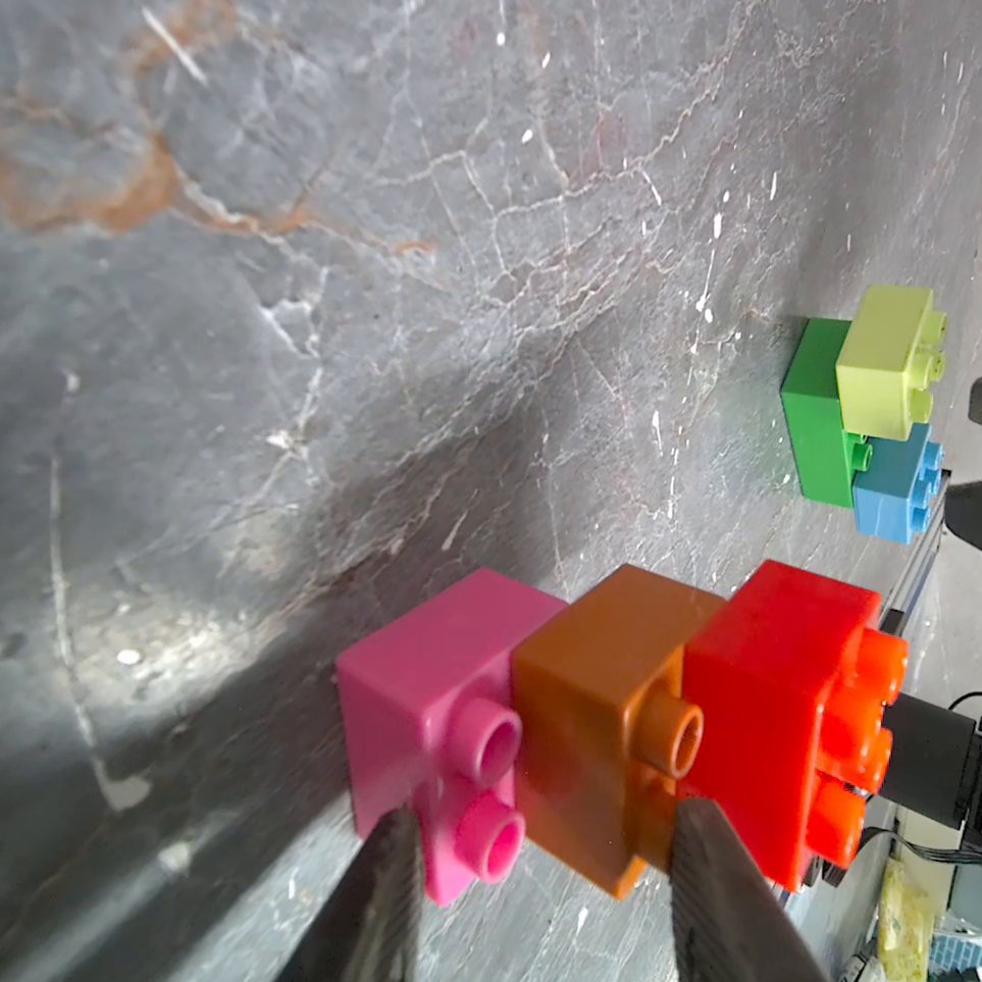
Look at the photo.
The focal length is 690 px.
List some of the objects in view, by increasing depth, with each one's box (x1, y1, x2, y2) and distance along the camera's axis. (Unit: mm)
pink toy block: [337, 570, 566, 906]; 87 mm
orange toy block: [512, 566, 724, 899]; 88 mm
red toy block: [678, 561, 907, 890]; 91 mm
green toy block: [835, 286, 947, 441]; 203 mm
green toy block: [781, 318, 871, 508]; 243 mm
blue toy block: [852, 422, 944, 545]; 245 mm

